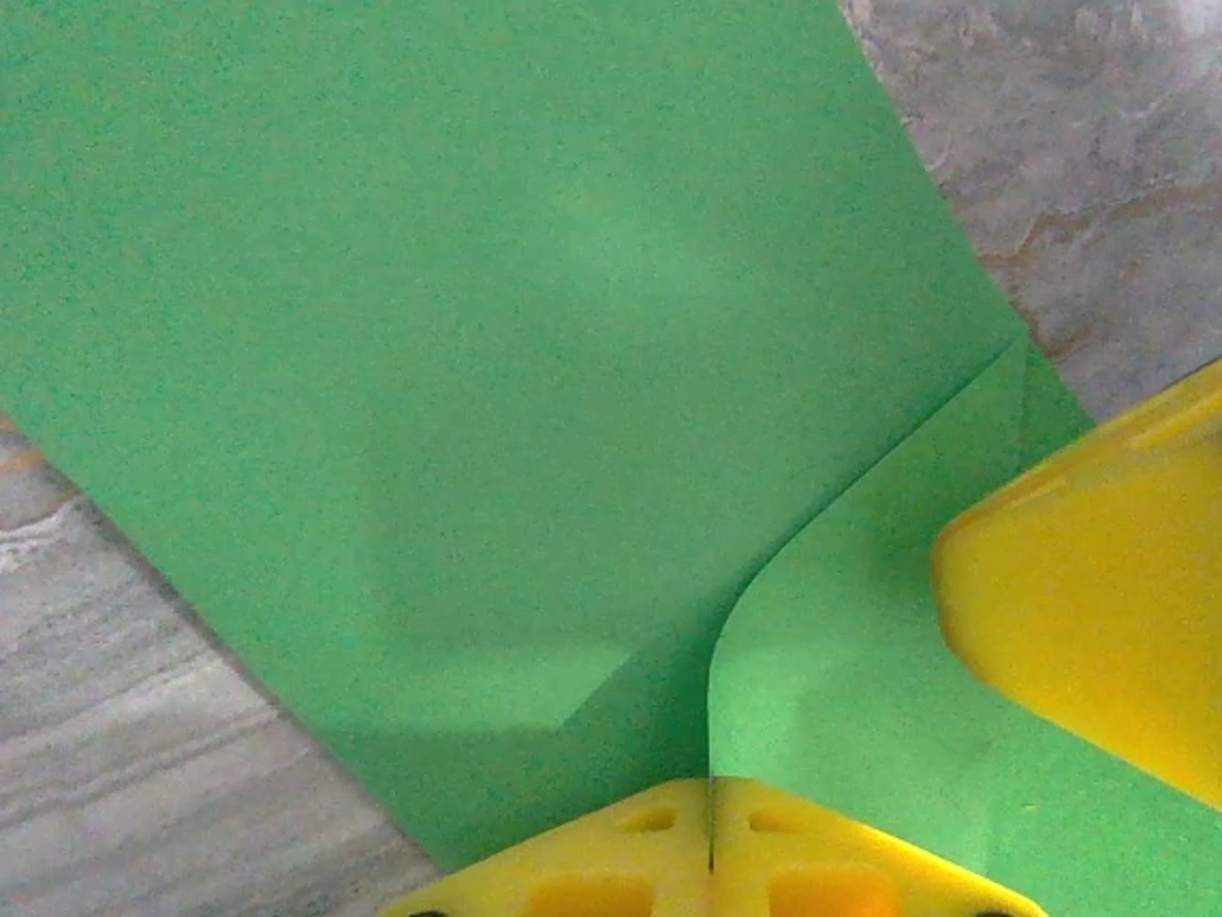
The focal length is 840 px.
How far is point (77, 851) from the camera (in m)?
0.069
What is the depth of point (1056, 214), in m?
0.120
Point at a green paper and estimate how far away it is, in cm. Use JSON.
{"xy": [458, 332], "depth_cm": 8.3}
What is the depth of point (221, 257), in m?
0.074
